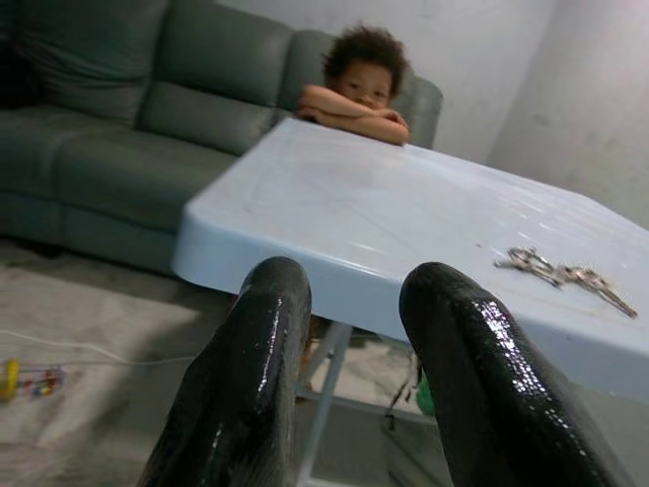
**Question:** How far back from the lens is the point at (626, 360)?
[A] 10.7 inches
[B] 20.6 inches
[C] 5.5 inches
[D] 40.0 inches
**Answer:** A

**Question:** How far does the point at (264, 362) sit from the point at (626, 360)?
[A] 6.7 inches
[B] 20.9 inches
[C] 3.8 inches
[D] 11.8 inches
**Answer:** D

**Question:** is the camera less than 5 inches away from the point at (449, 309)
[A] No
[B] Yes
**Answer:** B

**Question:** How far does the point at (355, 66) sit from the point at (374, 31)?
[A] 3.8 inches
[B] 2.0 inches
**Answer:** A

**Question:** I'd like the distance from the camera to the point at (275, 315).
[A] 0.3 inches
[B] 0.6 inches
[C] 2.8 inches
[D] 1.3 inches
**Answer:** C

